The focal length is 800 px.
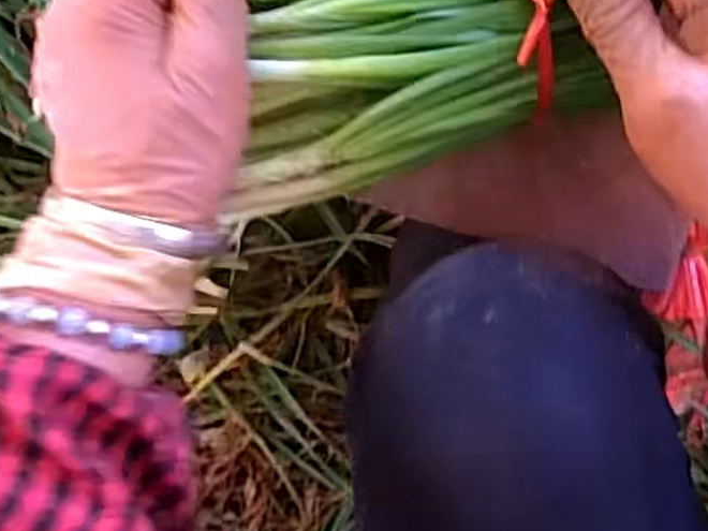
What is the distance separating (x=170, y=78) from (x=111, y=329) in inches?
3.19

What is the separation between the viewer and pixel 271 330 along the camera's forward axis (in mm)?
603

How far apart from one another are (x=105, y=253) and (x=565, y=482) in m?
0.165

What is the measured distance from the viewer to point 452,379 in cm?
27.8

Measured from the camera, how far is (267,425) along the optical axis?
0.642m

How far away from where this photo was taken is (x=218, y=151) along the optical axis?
284 millimetres

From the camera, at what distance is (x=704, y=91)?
0.754ft

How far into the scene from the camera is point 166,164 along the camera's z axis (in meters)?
0.283

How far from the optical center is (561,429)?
0.862ft

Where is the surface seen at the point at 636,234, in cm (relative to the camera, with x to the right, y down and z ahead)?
(14.1, -1.5, 38.0)

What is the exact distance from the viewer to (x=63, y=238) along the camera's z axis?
0.284 m

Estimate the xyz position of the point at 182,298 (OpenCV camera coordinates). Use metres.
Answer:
(-0.055, 0.009, 0.298)

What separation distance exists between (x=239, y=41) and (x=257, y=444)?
16.07 inches

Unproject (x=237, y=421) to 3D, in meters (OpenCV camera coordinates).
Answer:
(-0.075, 0.104, 0.623)

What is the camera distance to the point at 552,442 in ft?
0.862
